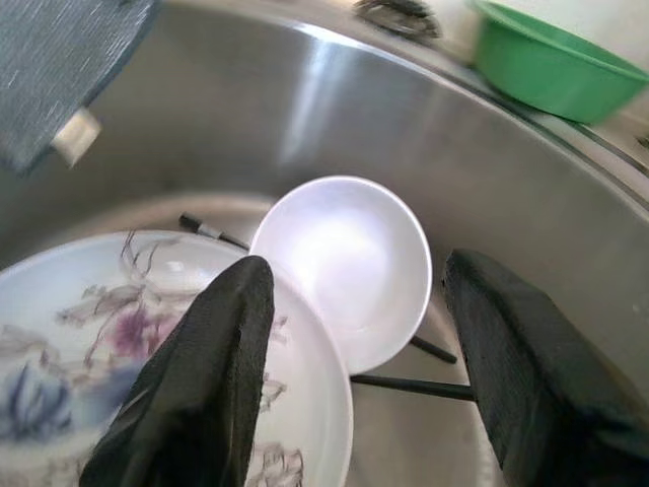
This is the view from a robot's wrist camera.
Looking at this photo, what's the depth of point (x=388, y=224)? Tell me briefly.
In camera coordinates, point (x=388, y=224) has a depth of 10.8 inches.

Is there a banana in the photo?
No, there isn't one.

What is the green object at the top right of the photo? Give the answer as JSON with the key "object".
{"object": "plastic bowl or basin"}

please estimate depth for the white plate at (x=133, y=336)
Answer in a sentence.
The image puts the white plate at (x=133, y=336) at a depth of 8.5 inches.

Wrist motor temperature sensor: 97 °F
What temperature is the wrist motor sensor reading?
The wrist motor sensor reads 97 °F.

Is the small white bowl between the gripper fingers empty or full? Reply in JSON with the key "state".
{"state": "empty"}

